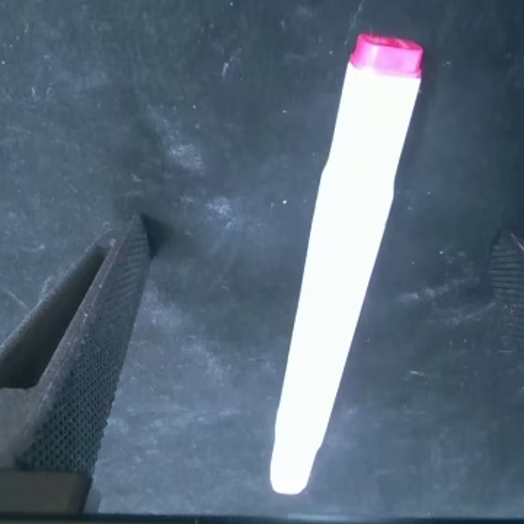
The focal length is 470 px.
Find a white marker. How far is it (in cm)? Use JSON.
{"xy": [383, 70], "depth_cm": 8.9}
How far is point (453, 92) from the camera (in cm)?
10.1
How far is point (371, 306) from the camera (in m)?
0.14
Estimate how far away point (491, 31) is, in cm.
9.4
